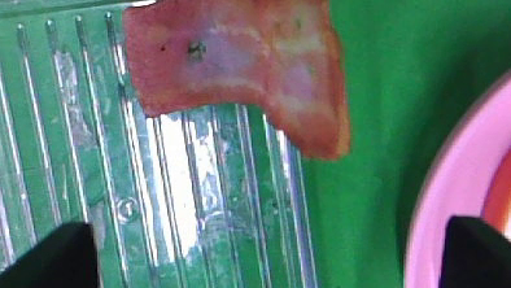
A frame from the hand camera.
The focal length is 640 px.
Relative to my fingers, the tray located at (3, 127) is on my left.
